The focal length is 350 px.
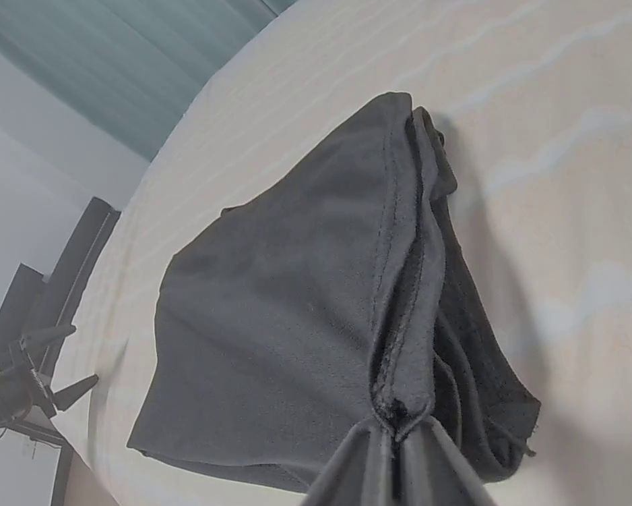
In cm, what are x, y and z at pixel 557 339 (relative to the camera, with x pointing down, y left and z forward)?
(3.1, -8.3, 10.2)

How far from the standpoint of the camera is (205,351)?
0.784 ft

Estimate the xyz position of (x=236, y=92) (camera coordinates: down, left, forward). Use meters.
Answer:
(-0.373, 0.198, 0.784)

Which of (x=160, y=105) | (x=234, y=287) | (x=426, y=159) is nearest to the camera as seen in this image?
(x=426, y=159)

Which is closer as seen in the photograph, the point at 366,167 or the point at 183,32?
the point at 366,167

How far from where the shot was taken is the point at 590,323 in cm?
9.5

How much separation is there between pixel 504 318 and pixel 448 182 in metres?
0.08

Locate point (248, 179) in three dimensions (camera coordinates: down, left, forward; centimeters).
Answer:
(-8.3, 7.8, 39.9)

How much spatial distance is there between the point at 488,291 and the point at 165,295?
0.29m

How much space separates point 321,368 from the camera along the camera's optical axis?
0.16 meters

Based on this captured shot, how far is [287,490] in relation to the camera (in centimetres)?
15.6

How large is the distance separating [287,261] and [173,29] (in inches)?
79.31

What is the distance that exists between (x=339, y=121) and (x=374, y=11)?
0.25 meters

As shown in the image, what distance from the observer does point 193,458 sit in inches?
7.99

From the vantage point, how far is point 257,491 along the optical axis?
0.563 feet

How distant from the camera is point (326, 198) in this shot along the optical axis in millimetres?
211

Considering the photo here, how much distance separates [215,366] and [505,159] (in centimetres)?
21.1

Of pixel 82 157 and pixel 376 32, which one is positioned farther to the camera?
pixel 82 157

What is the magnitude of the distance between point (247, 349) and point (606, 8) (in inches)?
12.18

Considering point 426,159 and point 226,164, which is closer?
point 426,159

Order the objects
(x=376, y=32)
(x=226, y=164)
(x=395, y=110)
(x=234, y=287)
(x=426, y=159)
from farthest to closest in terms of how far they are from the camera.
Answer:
(x=226, y=164) > (x=376, y=32) > (x=234, y=287) > (x=395, y=110) > (x=426, y=159)

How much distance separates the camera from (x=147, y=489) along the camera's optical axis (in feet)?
0.86

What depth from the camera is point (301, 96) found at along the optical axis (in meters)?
0.42
